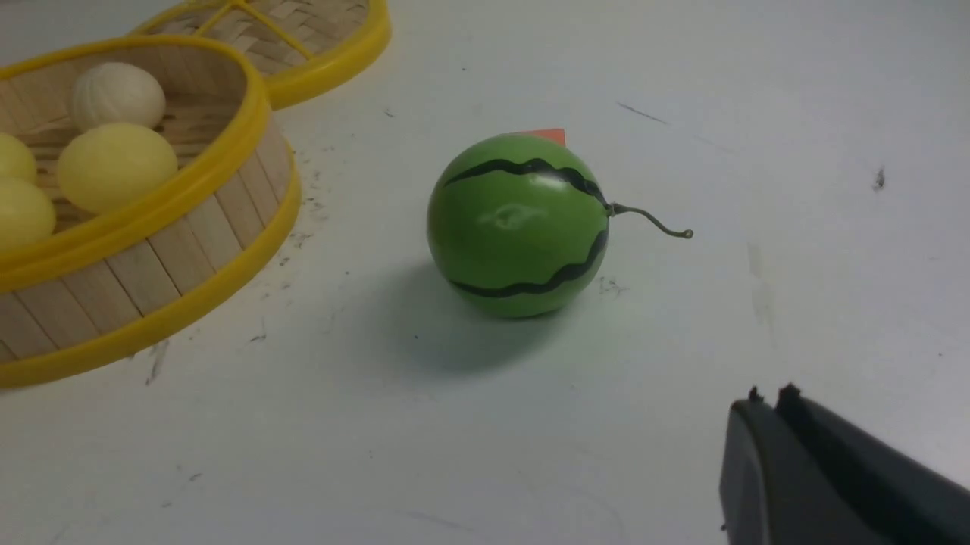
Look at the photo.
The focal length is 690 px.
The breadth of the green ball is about 72 mm.
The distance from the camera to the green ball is 253 mm.
